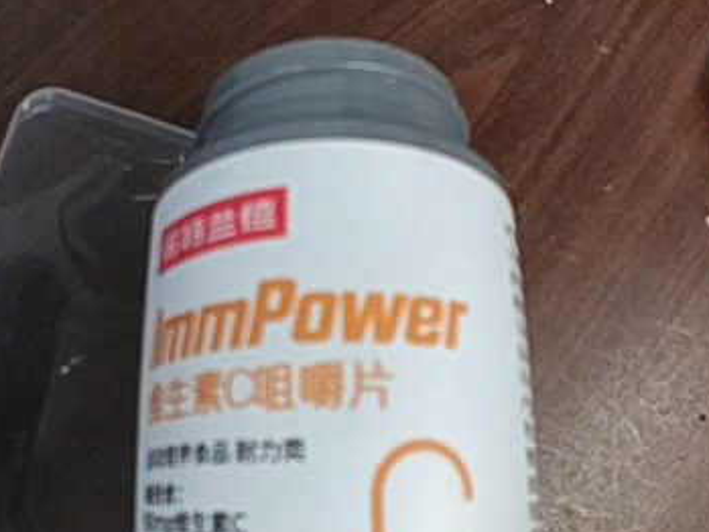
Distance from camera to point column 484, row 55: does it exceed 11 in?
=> Nope.
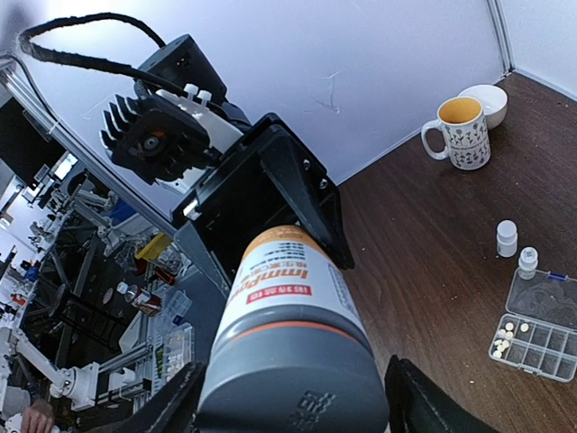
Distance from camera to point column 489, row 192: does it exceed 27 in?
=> Nope.
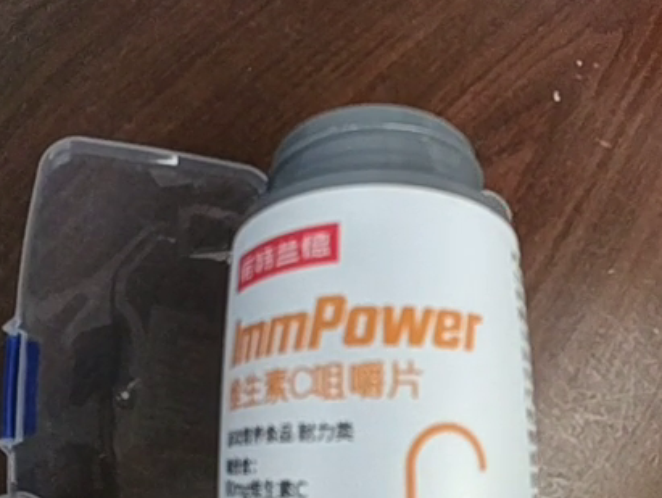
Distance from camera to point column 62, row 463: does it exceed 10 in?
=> Nope.
